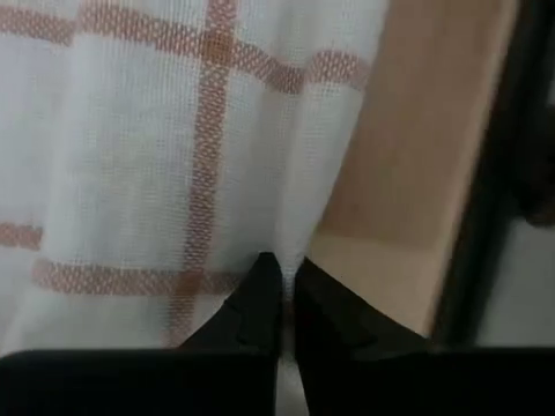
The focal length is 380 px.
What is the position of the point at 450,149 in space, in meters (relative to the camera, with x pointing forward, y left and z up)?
(0.135, -0.060, 0.020)

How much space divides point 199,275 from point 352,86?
67 millimetres

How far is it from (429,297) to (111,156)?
119 mm

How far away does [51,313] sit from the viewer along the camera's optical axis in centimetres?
9.5

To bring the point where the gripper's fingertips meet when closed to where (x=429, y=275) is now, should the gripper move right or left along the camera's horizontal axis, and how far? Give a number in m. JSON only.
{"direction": "right", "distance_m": 0.053}

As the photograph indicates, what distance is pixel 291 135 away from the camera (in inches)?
4.20

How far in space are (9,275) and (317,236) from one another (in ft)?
0.307

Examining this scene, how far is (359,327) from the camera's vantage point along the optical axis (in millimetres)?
65

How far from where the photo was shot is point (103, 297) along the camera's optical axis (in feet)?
0.317

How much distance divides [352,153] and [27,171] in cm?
9.7

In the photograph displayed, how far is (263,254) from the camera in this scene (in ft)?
0.350

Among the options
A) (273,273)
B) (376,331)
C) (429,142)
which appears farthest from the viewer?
(429,142)

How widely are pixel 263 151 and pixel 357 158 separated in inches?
1.49

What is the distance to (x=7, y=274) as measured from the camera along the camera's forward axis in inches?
3.94

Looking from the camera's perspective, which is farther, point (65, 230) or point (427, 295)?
point (427, 295)

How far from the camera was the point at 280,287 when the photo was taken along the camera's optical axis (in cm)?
8.5

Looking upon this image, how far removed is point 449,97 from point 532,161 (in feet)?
0.140

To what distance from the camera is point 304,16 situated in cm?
10.2

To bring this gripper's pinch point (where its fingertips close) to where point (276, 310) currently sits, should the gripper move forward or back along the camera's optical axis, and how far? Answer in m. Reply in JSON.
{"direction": "back", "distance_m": 0.037}

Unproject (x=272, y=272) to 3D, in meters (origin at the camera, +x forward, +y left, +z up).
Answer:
(0.092, 0.001, -0.016)

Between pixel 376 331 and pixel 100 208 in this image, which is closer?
pixel 376 331

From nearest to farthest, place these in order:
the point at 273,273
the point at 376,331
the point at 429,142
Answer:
the point at 376,331, the point at 273,273, the point at 429,142

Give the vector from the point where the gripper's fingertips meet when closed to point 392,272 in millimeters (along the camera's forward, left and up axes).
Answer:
(26, -38, -3)

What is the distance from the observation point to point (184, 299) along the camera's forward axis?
0.104m

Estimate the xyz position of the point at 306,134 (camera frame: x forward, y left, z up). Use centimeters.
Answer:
(10.4, -0.8, 2.0)

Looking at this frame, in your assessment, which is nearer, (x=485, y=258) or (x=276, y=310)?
(x=276, y=310)

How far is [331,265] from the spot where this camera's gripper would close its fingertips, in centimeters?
2.5
